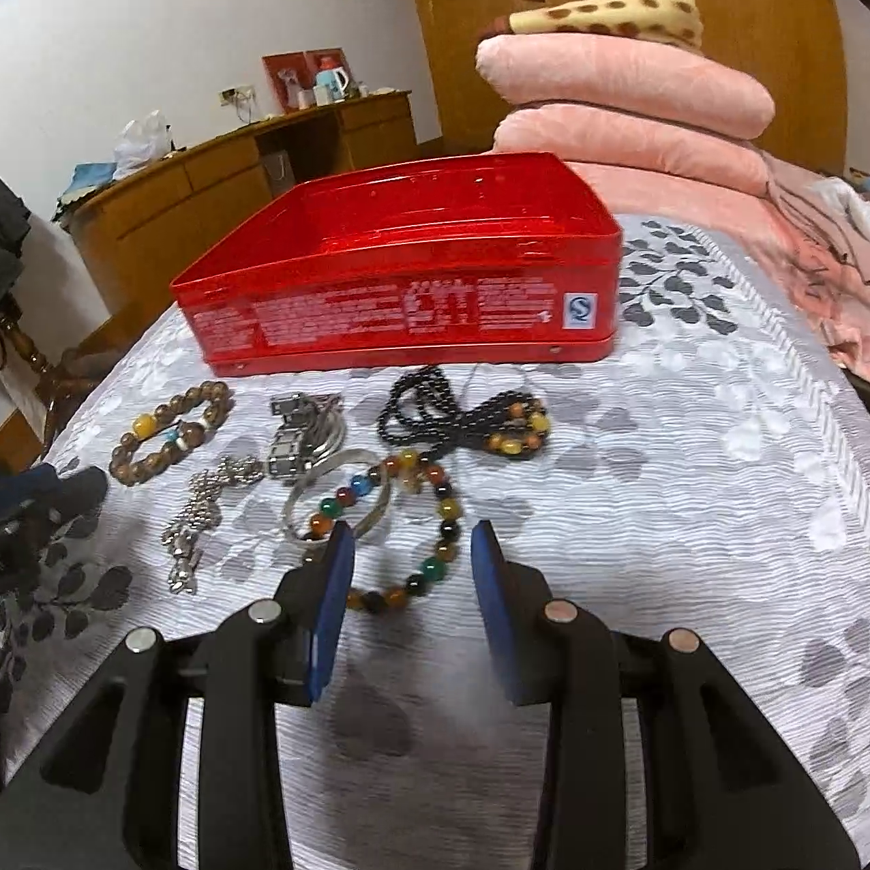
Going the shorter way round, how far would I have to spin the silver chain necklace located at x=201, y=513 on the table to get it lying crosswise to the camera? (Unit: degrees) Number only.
71
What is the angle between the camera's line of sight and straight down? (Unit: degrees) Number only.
43
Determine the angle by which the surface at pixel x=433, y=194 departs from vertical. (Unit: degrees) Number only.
4
